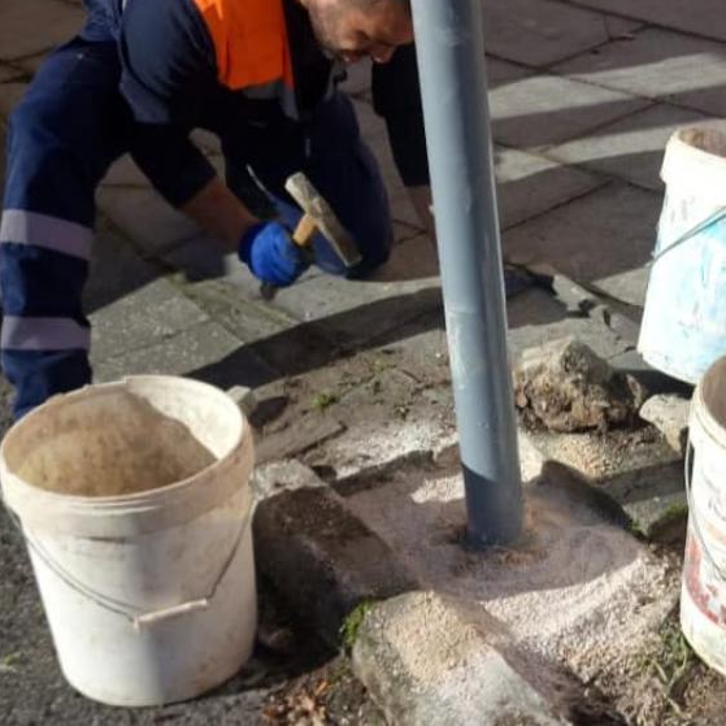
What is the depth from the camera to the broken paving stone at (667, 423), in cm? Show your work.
Edges: (674, 394), (675, 451)
True span across the line of sight ≈ 12.1 cm
Span in the image = √((675 − 674)² + (451 − 394)²) = 57 px
Focal length ≈ 1350 px
Depth = focal length × true span / span in the image = 1350 × 12.1 / 57 = 286.6 cm
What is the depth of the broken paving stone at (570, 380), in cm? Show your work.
Edges: (514, 392), (644, 392)
True span across the line of sight ≈ 27.8 cm
Span in the image = 644 − 514 = 130 px
Depth = focal length × true span / span in the image = 1350 × 27.8 / 130 = 288.7 cm
